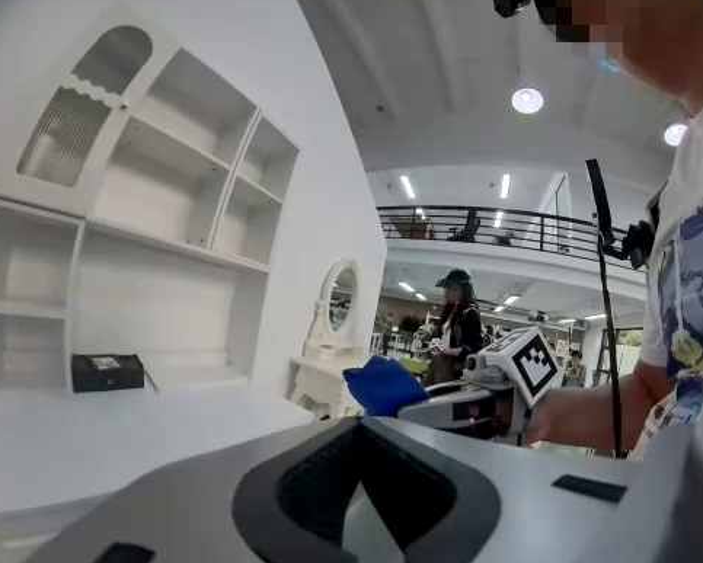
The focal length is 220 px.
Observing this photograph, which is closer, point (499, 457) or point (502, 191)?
point (499, 457)

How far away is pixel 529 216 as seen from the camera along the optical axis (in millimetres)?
4009

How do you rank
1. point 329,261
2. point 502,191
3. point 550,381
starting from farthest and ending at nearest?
point 502,191
point 329,261
point 550,381

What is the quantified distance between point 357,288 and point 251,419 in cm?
162.7

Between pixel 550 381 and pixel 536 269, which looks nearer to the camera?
pixel 550 381

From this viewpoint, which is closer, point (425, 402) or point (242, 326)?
point (425, 402)

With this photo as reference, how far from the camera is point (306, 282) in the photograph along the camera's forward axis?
157.1 cm

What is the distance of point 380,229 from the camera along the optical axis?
2.730 metres

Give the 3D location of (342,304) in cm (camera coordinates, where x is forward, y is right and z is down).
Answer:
(201.5, -8.2, 21.4)

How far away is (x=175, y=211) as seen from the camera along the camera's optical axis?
30.66 inches

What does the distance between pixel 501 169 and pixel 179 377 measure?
6.329m

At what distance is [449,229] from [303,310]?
4.643 m

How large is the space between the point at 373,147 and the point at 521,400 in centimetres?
613.6

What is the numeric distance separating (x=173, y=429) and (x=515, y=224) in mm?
5937

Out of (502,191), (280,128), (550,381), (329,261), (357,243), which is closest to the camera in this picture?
(550,381)

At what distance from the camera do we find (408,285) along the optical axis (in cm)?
538.3

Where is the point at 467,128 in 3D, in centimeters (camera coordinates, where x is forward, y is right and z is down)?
(415.2, 254.7, -353.2)

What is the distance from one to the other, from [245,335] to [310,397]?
0.810 m

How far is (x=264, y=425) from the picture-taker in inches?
23.56

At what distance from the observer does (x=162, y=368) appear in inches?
28.21

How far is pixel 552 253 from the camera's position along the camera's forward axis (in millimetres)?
3658

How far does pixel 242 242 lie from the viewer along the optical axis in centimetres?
107.9

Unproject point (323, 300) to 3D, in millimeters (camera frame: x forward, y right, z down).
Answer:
(1721, -219, 148)
